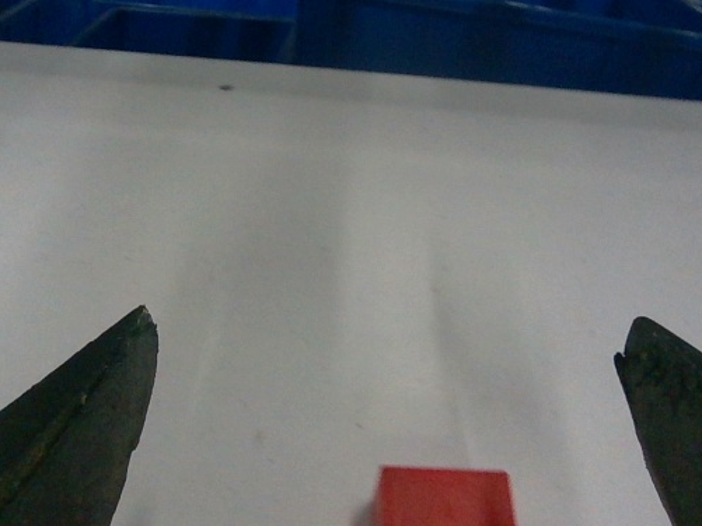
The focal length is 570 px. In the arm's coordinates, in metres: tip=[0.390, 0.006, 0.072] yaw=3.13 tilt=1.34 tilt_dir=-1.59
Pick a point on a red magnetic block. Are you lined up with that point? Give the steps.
Red magnetic block: pixel (443, 495)
Spot straight below the gripper: (370, 470)
Error right in the image ≈ 0.018 m
Error up in the image ≈ -0.007 m
Image right, in the arm's axes = (cos(yaw), sin(yaw)) = (cos(3.13), sin(3.13)) = (-1.000, 0.012)
Image up, in the arm's axes = (-sin(yaw), cos(yaw)) = (-0.012, -1.000)
Move = error right · image right + error up · image up = 0.018 · (-1.000, 0.012) + (-0.007) · (-0.012, -1.000) = (-0.018, 0.007) m
Target = tip + move = (0.390, 0.006) + (-0.018, 0.007) = (0.372, 0.013) m
Length of the move = √((-0.018)² + 0.007²) = 0.019 m
Lined up (within 0.02 m)? 0.019 < 0.02, so yes
